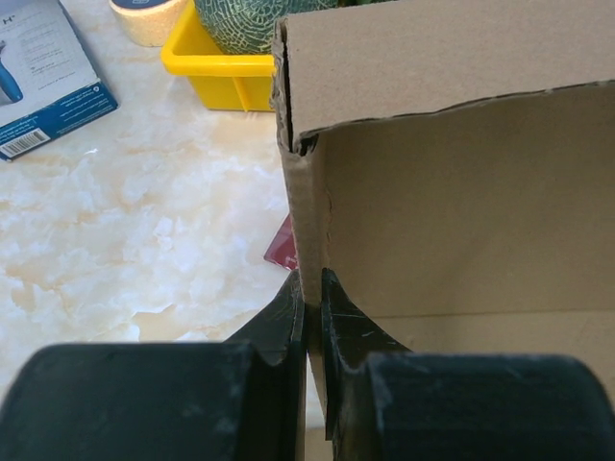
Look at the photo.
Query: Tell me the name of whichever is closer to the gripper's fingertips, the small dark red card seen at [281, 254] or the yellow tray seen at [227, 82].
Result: The small dark red card
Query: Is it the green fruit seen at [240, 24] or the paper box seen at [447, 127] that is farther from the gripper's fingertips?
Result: The green fruit
